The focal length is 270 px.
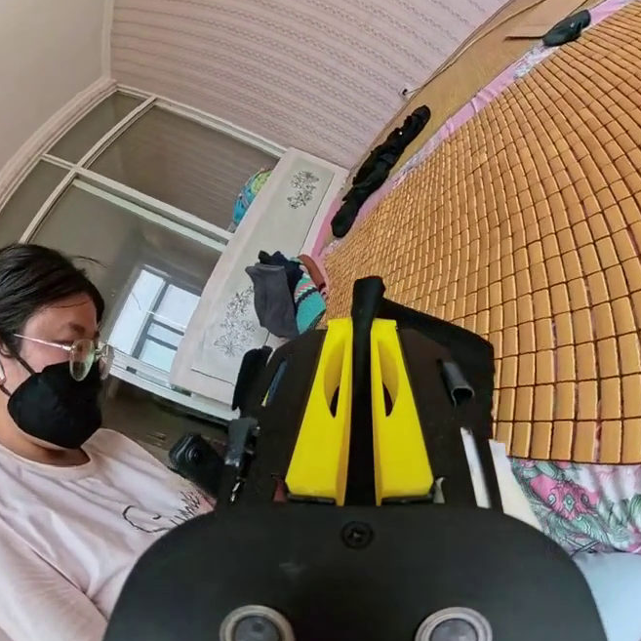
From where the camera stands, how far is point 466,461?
57mm

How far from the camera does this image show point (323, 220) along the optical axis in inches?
71.27

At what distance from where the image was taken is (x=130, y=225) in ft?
5.458

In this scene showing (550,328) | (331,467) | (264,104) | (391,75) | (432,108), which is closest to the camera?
(331,467)

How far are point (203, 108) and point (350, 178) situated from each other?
4.399 ft

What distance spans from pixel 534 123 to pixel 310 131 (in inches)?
70.59

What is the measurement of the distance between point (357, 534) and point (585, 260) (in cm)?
37.9

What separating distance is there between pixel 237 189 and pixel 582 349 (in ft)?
8.306

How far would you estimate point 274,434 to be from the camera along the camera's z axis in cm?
7.2

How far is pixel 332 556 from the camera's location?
40mm

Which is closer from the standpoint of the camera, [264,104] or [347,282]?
[347,282]

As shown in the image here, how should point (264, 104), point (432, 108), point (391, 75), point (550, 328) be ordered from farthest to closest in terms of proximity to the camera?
point (264, 104) → point (391, 75) → point (432, 108) → point (550, 328)

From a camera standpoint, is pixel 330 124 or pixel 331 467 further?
pixel 330 124

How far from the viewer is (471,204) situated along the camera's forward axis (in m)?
0.484

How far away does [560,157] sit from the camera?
0.935ft

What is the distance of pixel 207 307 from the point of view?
1.507 meters

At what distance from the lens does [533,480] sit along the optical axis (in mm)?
208

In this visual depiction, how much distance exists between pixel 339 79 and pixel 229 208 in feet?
4.446

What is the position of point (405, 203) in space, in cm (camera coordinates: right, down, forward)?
(26.6, -38.1, 81.0)

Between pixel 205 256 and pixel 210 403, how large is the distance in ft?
3.145

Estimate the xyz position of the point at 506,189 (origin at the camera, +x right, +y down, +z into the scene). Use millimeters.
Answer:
(335, -245, 393)

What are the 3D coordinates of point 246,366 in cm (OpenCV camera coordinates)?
(-33.6, 20.3, 120.7)

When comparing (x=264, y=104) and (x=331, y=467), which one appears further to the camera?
(x=264, y=104)
